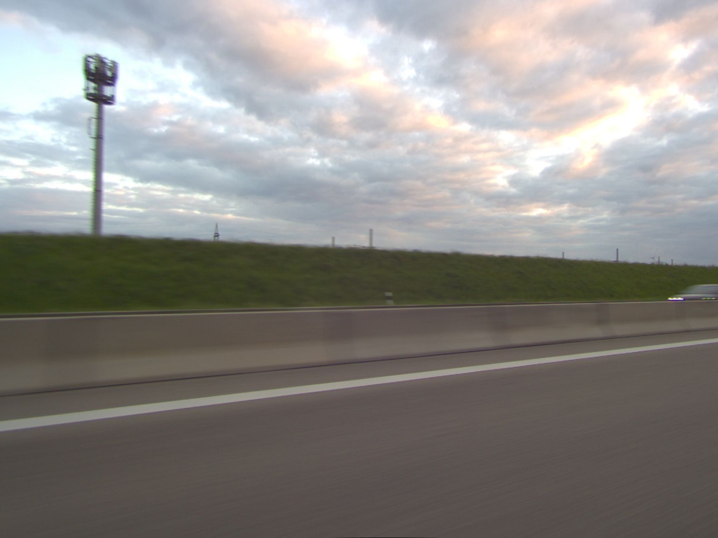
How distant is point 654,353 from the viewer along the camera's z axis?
27.3ft

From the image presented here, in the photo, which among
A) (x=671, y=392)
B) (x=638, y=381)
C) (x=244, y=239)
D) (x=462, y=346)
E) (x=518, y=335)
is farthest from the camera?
(x=244, y=239)

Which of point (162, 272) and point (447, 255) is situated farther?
point (447, 255)

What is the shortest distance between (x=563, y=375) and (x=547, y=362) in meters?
0.96

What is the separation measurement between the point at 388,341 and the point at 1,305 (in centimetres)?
2278

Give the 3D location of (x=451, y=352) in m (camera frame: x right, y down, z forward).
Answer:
(1.68, 1.46, 7.95)

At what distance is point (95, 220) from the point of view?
71.4 meters

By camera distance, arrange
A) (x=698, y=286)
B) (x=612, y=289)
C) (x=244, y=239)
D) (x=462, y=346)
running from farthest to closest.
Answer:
(x=698, y=286) > (x=612, y=289) > (x=244, y=239) > (x=462, y=346)

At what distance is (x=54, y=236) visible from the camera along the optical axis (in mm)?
28022

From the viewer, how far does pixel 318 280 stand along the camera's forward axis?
31.2 meters

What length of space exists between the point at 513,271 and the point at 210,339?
39.6 metres

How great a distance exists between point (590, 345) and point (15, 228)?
3119 centimetres

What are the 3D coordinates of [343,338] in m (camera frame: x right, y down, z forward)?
(-0.24, 1.09, 7.19)

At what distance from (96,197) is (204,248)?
5111 centimetres

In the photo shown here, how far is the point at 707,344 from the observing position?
9739mm

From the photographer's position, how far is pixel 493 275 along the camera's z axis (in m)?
40.2

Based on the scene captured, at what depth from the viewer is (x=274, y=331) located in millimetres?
6673

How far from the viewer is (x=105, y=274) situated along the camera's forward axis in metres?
25.7

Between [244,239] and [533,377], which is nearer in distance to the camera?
[533,377]

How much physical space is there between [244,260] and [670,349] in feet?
87.4

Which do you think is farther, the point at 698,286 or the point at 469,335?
the point at 698,286

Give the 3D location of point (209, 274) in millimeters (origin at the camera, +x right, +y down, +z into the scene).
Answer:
(-9303, 334, 28431)

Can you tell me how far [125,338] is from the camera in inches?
230
